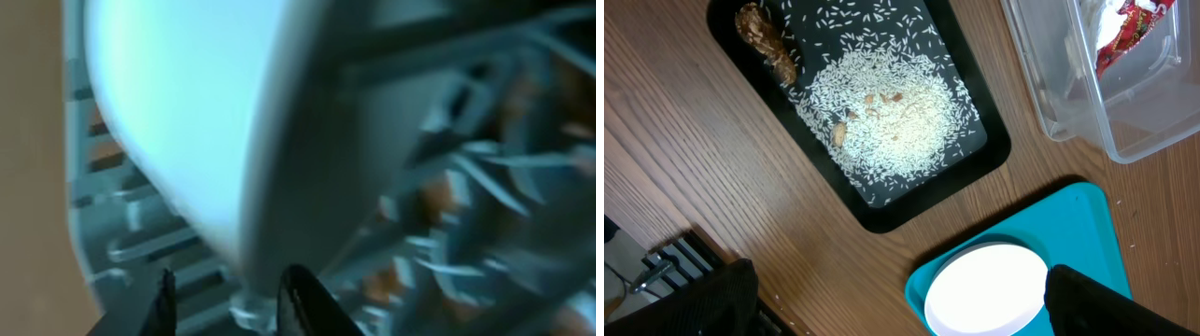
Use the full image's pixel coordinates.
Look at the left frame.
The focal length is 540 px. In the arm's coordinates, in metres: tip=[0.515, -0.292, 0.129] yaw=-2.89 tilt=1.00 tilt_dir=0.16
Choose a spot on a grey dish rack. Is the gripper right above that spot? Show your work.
Grey dish rack: pixel (496, 211)
Spot straight below the gripper: (573, 138)
Offset right in the image ≈ -0.018 m
Offset up in the image ≈ -0.034 m
Image right, in the arm's axes = (cos(yaw), sin(yaw)) = (cos(-2.89), sin(-2.89)) = (-0.969, -0.249)
Image up, in the arm's axes = (-sin(yaw), cos(yaw)) = (0.249, -0.969)
Move = offset right · image right + offset up · image up = -0.018 · (-0.969, -0.249) + (-0.034) · (0.249, -0.969) = (0.009, 0.037) m
New position = tip + move = (0.515, -0.292) + (0.009, 0.037) = (0.524, -0.255) m
Distance to move = √(0.009² + 0.037²) = 0.038 m
Lined up (within 0.02 m)? 0.038 ≥ 0.02, so no
